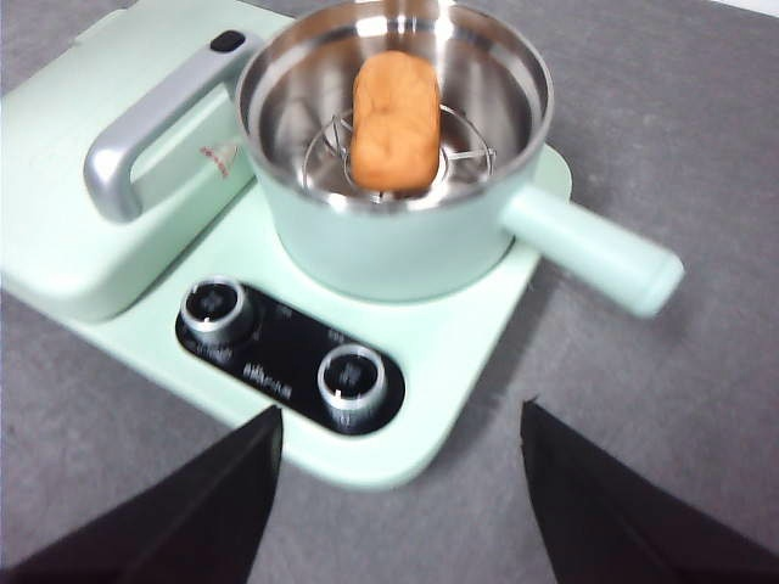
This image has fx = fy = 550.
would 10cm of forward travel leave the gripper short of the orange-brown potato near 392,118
yes
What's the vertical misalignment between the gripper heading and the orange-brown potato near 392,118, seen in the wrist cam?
5.3cm up
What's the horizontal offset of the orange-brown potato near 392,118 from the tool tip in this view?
0.4cm to the left
